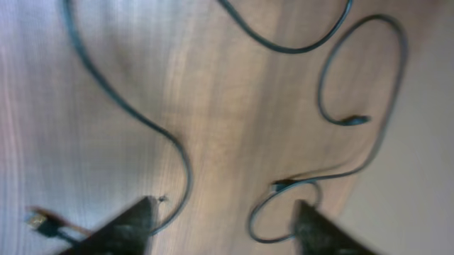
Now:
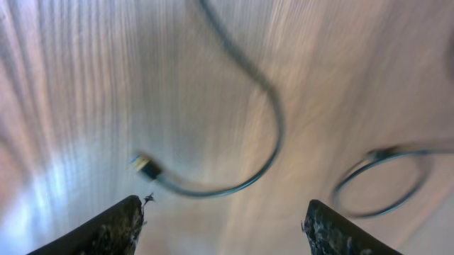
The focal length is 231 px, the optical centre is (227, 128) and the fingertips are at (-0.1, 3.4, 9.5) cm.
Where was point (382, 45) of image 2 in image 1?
[268, 96]
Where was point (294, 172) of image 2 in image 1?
[208, 209]
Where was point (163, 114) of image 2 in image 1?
[64, 166]
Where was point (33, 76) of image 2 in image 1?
out of view
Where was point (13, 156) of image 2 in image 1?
out of view
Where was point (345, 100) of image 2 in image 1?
[244, 141]
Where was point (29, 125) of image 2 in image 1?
out of view
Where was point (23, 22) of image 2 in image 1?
out of view
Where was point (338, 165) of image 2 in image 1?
[248, 197]
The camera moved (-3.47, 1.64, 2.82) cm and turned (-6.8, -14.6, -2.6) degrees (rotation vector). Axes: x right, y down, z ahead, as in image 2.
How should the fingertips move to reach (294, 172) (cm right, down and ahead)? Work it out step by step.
Match in image 1: (208, 209)
Lens distortion: small
With the camera's turn undone = (208, 209) rotated by (6.8, 14.6, 2.6) degrees = (264, 180)
Shift in x = 264 - 294 = -30 px
Pixels from centre = 264 - 227 = 37 px
Depth = (focal length * move right - pixels from centre * move ahead) / shift = (231 * (-3.47) - 37 * 2.82) / (-30) = (-801.57 - 104.34) / (-30) = -905.91 / (-30) = 30.2 cm
Right of the camera = (x - centre x) * depth / focal length = (294 - 227) * 30.2 / 231 = 8.8 cm
Down from the camera = (y - centre y) * depth / focal length = (172 - 128) * 30.2 / 231 = 5.8 cm
Offset = (right, down, depth) - fingertips = (8.8, 5.8, 30.2) - (-0.1, 3.4, 9.5) = (8.9, 2.4, 20.7) cm
Is that point where the fingertips would close? no
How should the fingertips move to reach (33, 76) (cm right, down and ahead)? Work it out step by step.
Match in image 1: out of view, so can't triangulate
Depth ~ 18.9 cm
Right of the camera ~ -16.1 cm
Down from the camera ~ -4.3 cm
Offset = (right, down, depth) - fingertips = (-16.1, -4.3, 18.9) - (-0.1, 3.4, 9.5) = (-16.0, -7.7, 9.4) cm
Is that point where the fingertips would close? no
